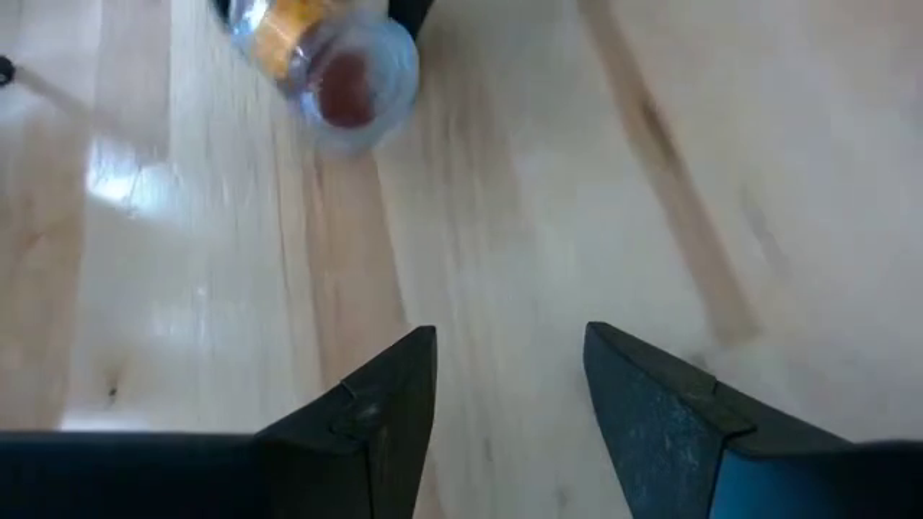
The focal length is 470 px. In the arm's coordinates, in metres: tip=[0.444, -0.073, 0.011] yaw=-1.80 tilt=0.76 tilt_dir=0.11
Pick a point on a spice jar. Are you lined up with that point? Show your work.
Spice jar: at (335, 52)
Going straight down, the gripper lands at: (521, 355)
Error right in the picture ≈ -0.046 m
Error up in the picture ≈ 0.086 m
Picture right, in the arm's axes = (cos(yaw), sin(yaw)) = (cos(-1.80), sin(-1.80)) = (-0.227, -0.974)
Picture up, in the arm's axes = (-sin(yaw), cos(yaw)) = (0.974, -0.227)
Move = error right · picture right + error up · picture up = -0.046 · (-0.227, -0.974) + 0.086 · (0.974, -0.227) = (0.094, 0.025) m
Goal = tip + move = (0.444, -0.073) + (0.094, 0.025) = (0.538, -0.048) m
Length of the move = √(0.094² + 0.025²) = 0.097 m
Lined up (within 0.02 m)? 0.097 ≥ 0.02, so no
